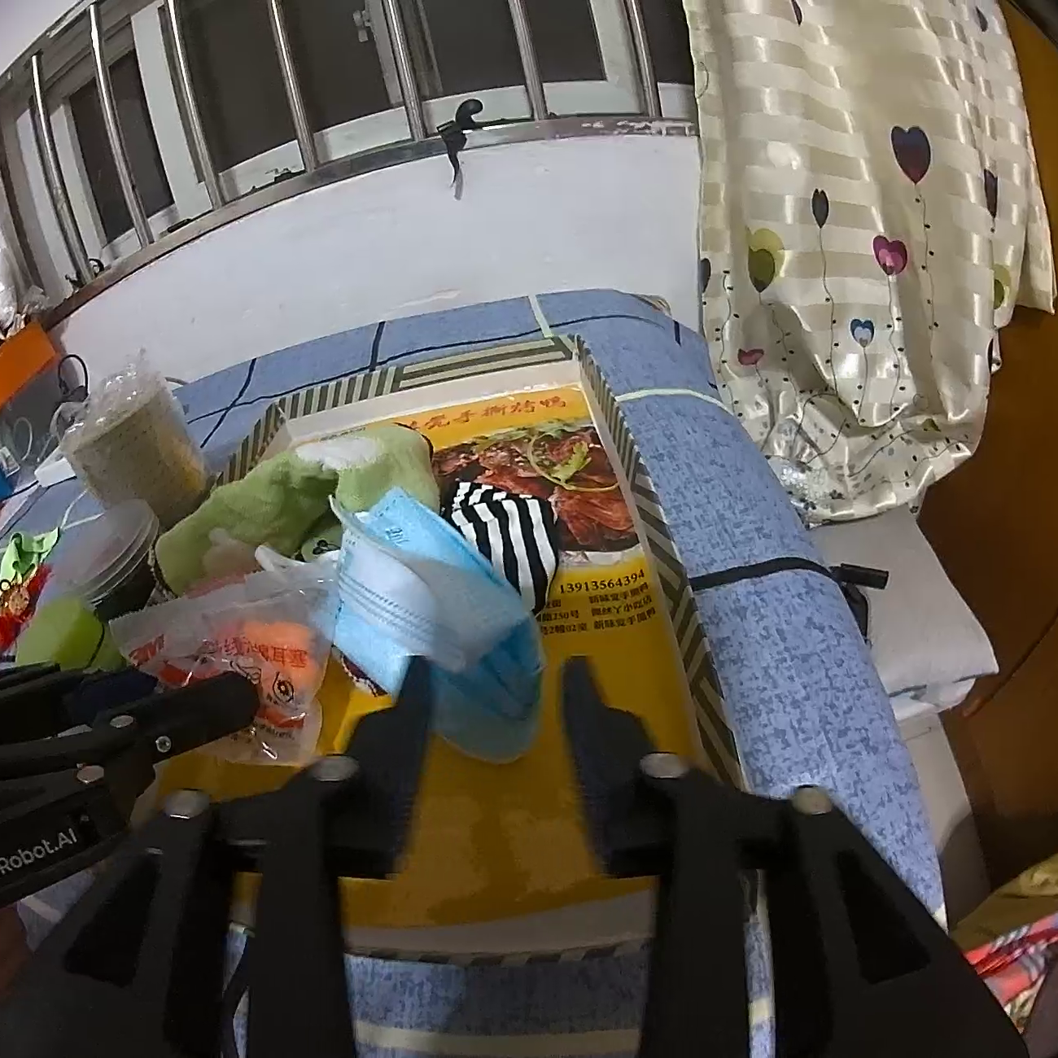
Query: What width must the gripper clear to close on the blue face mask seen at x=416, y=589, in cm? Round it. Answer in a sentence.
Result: The physical width of the blue face mask seen at x=416, y=589 comes out to 5 cm.
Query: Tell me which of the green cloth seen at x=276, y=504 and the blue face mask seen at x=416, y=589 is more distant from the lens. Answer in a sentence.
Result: Out of the green cloth seen at x=276, y=504 and the blue face mask seen at x=416, y=589, the one further from the camera is the green cloth.
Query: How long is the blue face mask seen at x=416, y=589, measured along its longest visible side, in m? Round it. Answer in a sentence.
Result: At full length, the blue face mask seen at x=416, y=589 measures close to 0.08 m.
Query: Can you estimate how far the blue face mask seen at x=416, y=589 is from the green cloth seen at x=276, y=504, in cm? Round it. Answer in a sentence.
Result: The vector from the green cloth seen at x=276, y=504 to the blue face mask seen at x=416, y=589 has a length of 7 cm.
